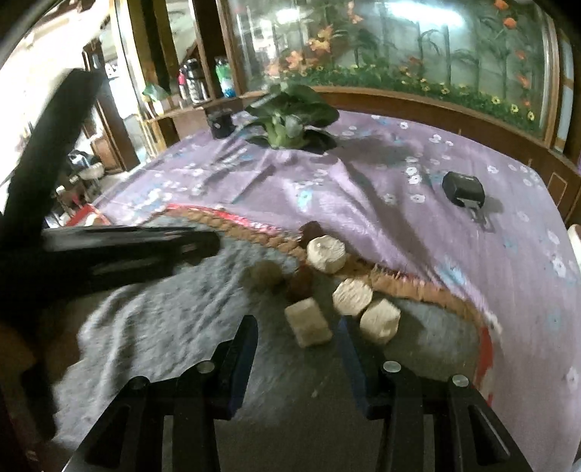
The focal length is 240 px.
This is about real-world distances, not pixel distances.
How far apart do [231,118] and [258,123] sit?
186 mm

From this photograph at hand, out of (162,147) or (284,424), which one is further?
(162,147)

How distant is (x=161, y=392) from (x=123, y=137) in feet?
13.51

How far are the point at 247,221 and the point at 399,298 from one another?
0.16 metres

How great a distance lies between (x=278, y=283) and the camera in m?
0.17

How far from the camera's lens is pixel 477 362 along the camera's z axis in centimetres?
9.6

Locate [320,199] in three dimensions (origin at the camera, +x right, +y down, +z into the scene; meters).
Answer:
(0.029, -0.036, 0.232)

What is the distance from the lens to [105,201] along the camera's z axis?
1.305 ft

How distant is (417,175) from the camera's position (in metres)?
0.28

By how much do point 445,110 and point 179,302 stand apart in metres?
1.23

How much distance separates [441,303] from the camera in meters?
0.13

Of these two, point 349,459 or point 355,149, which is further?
point 355,149

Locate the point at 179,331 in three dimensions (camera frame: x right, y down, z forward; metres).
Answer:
(-0.086, 0.071, 0.156)

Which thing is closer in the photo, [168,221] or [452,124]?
[168,221]

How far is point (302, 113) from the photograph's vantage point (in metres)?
0.31

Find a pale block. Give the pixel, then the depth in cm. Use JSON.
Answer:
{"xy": [308, 322], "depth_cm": 12.7}

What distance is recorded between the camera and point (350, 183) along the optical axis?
0.810ft

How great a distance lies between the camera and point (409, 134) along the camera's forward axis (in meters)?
0.40
